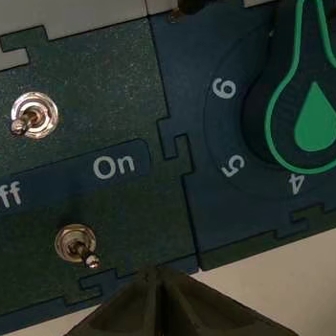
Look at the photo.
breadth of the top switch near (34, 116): 2 cm.
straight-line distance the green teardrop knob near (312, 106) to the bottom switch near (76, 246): 10 cm.
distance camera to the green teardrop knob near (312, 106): 15 cm.
